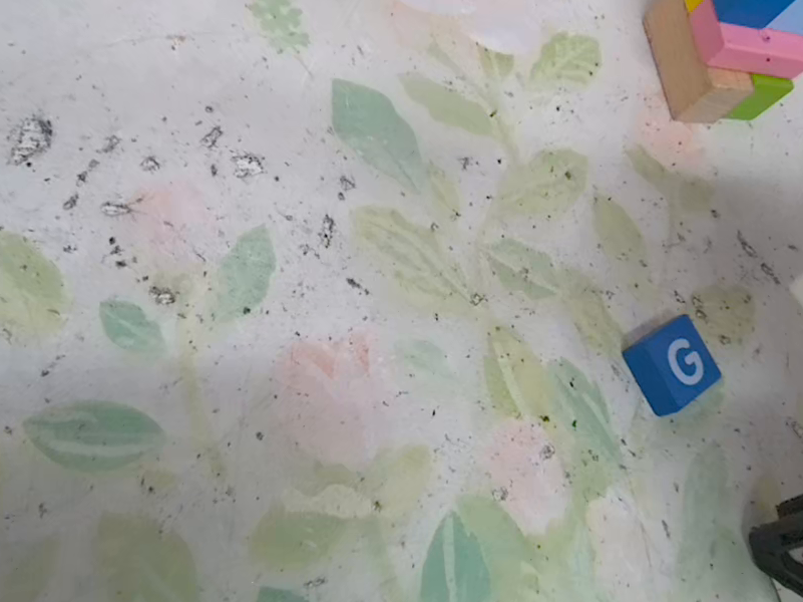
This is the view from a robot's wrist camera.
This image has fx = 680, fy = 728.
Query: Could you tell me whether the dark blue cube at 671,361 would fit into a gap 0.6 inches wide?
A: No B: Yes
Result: A
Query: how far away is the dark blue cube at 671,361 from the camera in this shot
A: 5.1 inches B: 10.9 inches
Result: B
